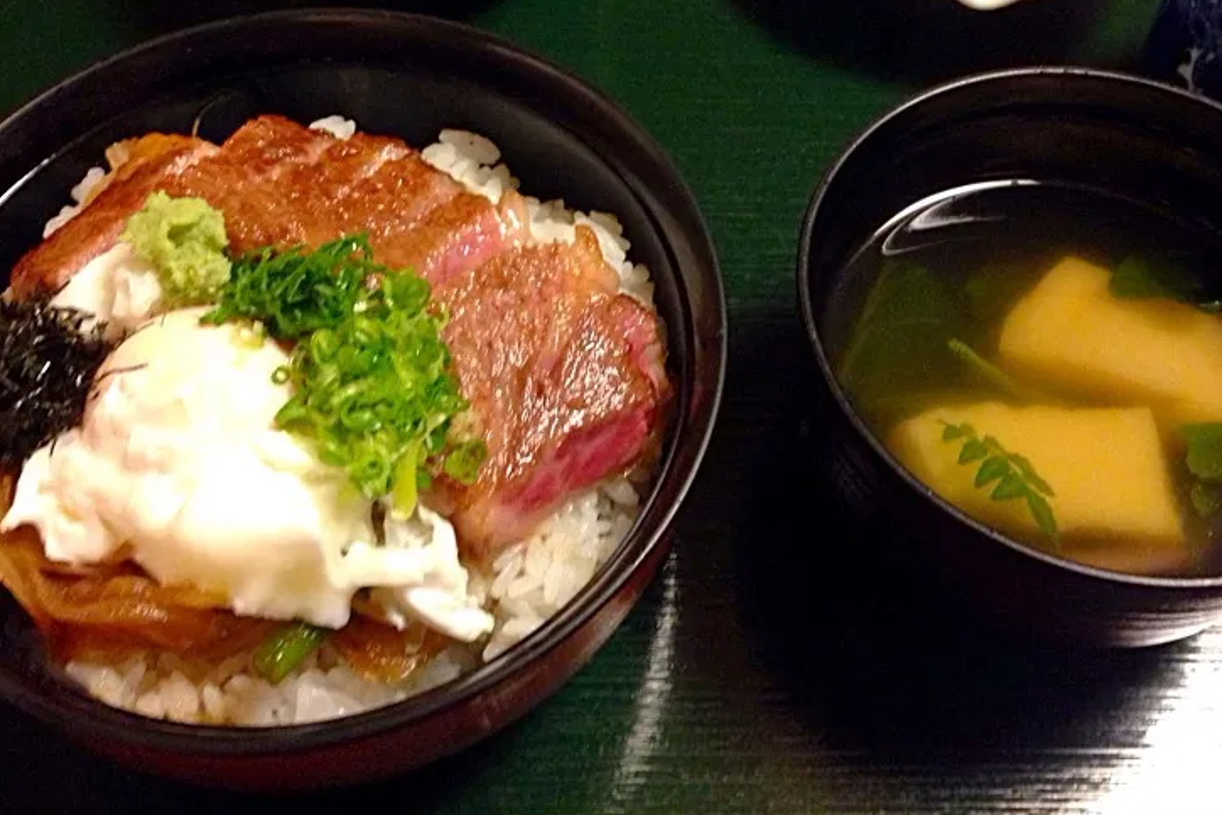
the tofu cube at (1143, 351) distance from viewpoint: 31 centimetres
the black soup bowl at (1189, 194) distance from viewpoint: 32 centimetres
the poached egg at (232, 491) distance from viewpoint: 26 centimetres
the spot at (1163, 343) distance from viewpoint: 31 centimetres
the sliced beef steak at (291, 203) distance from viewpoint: 31 centimetres
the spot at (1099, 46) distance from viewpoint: 39 centimetres
